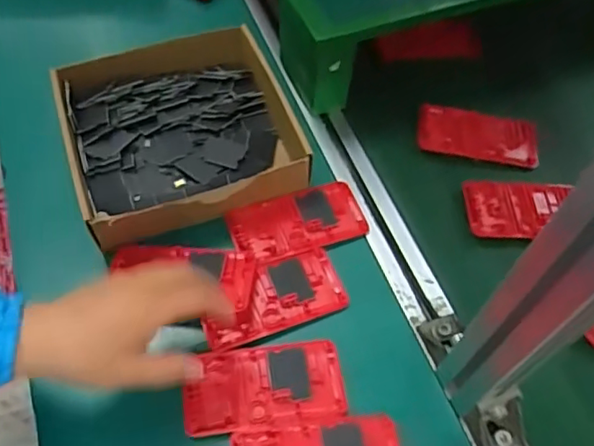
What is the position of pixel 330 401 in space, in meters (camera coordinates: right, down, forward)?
(0.025, 0.135, 0.437)

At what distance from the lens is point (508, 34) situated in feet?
2.163

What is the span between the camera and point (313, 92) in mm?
556

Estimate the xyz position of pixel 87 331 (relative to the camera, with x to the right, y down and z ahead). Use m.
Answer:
(-0.124, 0.064, 0.342)

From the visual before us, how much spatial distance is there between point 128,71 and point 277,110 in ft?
0.513

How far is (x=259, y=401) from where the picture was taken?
1.430ft

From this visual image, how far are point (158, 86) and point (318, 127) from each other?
165 mm

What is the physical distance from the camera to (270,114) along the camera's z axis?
584mm

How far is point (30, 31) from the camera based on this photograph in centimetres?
67.8

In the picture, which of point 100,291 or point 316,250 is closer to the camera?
point 100,291

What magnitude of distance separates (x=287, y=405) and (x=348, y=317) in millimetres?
96

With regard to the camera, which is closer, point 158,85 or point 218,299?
point 218,299

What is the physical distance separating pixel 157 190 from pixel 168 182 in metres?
0.014

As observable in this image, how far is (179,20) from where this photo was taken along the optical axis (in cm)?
72.8

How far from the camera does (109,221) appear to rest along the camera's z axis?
1.534 ft

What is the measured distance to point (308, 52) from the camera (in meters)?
0.520

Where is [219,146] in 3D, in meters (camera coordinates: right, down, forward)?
(-0.075, -0.074, 0.558)

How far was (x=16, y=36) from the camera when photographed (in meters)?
0.681

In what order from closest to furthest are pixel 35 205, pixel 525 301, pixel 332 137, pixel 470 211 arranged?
pixel 525 301 < pixel 470 211 < pixel 332 137 < pixel 35 205

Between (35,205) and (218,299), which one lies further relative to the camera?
(35,205)

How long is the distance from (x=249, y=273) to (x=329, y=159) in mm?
160

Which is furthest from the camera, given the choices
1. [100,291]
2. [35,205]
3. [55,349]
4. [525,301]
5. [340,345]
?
[35,205]

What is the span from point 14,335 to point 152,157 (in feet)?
0.826
